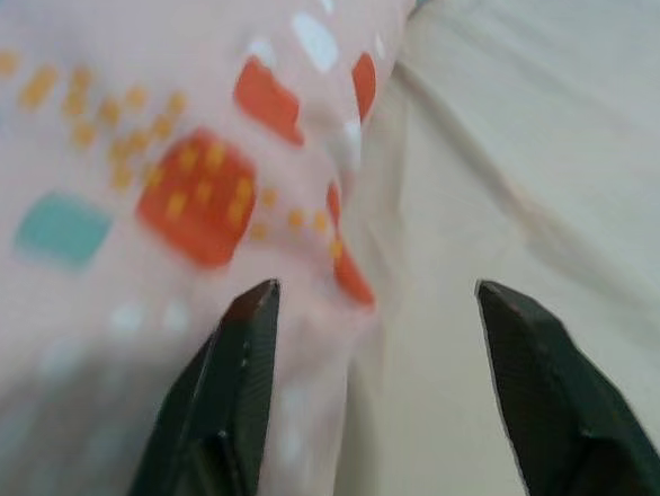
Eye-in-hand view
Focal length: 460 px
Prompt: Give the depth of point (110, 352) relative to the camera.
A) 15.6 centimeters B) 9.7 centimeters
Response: B

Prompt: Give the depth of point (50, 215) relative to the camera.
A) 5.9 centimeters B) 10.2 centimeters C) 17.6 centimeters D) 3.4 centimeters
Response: B

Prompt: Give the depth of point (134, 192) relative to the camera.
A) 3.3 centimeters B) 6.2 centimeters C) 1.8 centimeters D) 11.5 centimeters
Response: D

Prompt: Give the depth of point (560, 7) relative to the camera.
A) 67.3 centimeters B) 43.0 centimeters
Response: B

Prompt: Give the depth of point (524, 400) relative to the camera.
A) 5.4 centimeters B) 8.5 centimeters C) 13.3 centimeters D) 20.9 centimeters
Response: B

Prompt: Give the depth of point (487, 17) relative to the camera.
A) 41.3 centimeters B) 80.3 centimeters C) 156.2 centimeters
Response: A

